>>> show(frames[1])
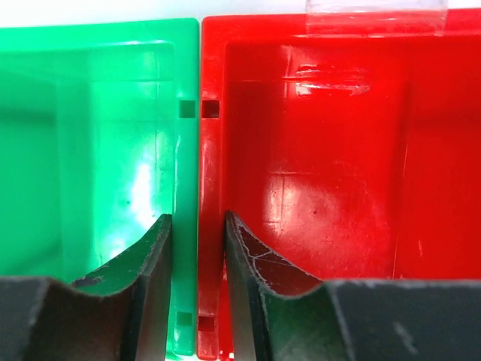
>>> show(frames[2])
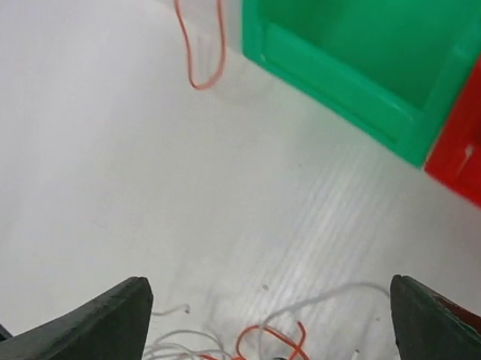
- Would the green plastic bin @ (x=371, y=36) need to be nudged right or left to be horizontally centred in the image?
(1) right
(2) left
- (2) left
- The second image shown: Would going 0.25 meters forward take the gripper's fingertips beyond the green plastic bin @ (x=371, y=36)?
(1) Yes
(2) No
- (1) Yes
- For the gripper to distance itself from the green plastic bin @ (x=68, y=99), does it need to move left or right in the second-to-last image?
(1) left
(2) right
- (2) right
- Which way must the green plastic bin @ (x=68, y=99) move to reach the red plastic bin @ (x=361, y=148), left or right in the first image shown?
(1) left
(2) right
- (2) right
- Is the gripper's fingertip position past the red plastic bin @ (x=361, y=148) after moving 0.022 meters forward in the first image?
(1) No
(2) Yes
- (1) No
